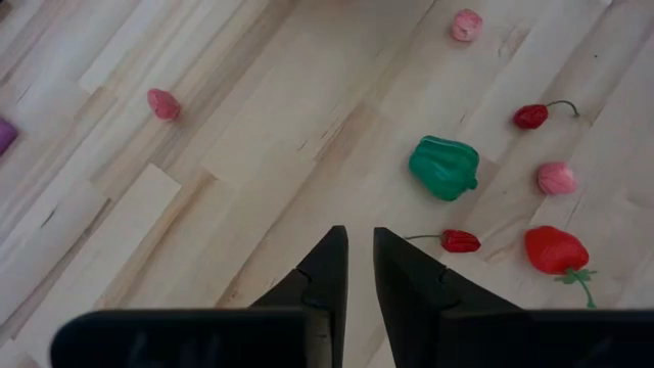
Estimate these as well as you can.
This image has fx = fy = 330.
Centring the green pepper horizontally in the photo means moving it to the left.
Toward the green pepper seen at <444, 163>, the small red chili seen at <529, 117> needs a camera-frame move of 8 cm left, 4 cm down and 2 cm back.
